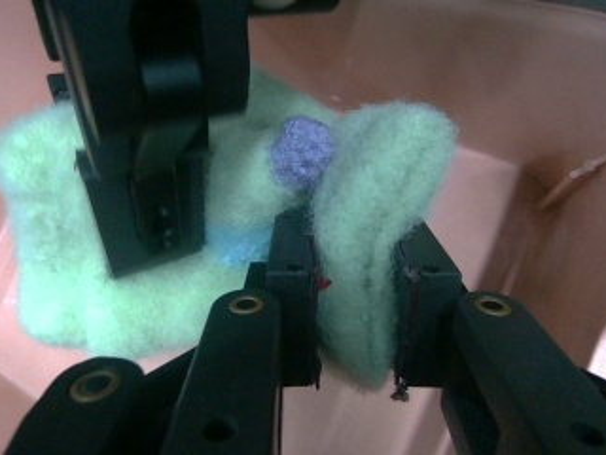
From the camera, how far is the bin seen at (519,86) in cm? No need to be exact.
=> Estimated at 11cm.
What's the straight distance from pixel (165,410) over to pixel (510,281) in cm? No need to be exact.
=> Looks like 13cm.
how far away is pixel (243,421) from the camera in this shot
Give it in cm. No need to be exact.
=> That's 5cm.
Need depth of pixel (110,260) from the camera. Give it in cm. No need to be exact.
=> That's 8cm.
Out of pixel (6,55) and pixel (392,217), which is closer in?
=> pixel (392,217)
Check if pixel (425,338) is closer to camera than pixel (510,281). (Y/N)
=> Y
